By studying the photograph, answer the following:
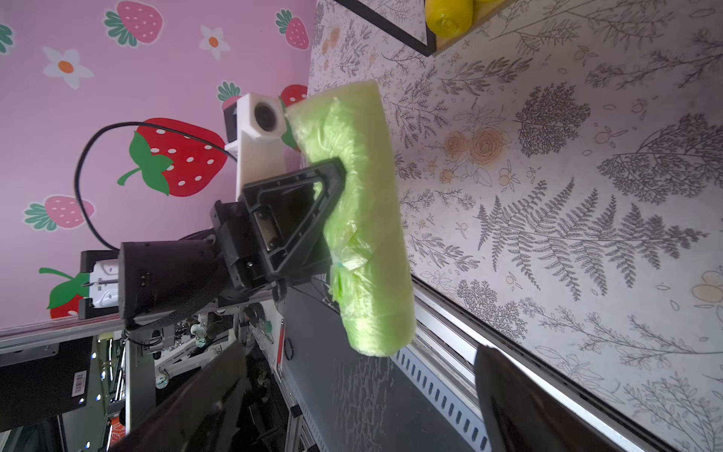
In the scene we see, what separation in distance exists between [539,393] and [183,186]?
731 millimetres

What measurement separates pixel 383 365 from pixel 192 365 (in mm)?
1141

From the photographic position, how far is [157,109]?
1.797ft

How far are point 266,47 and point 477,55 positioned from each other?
54.2 cm

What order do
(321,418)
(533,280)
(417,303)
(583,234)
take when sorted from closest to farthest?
(583,234) → (533,280) → (417,303) → (321,418)

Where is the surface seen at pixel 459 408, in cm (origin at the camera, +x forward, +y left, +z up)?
(31.7, -12.9, -21.8)

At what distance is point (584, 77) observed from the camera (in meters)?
0.222

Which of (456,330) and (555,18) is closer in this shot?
(555,18)

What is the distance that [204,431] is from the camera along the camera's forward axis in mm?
80

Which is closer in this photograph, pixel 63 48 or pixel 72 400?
pixel 63 48

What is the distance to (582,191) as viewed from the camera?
22.4cm

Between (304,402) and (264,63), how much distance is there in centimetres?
83.6

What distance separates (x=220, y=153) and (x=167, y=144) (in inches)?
4.25

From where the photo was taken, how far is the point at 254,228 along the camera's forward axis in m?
0.174

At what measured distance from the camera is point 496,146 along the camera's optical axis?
28.1 cm

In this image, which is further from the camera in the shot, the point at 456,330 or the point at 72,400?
the point at 72,400

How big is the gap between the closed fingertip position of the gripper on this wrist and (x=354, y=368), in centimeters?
45.7

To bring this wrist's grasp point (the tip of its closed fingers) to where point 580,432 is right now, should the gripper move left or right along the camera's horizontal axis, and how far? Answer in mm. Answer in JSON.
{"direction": "right", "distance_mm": 52}

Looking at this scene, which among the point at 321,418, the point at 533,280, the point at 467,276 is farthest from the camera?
the point at 321,418

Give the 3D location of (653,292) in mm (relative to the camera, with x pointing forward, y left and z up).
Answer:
(192, -225, -50)

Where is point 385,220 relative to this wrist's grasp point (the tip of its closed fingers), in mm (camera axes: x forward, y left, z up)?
(44, -15, 51)

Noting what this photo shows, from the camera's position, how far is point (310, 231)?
15.9 centimetres

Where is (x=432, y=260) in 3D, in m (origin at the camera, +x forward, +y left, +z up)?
(0.352, -0.106, -0.050)

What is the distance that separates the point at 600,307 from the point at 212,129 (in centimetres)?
74.0

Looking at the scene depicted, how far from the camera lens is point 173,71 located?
1.783 ft

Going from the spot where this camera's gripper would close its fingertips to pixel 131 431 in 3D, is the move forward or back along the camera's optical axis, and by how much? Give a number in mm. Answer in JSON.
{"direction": "back", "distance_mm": 34}

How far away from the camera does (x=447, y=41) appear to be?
1.054 feet
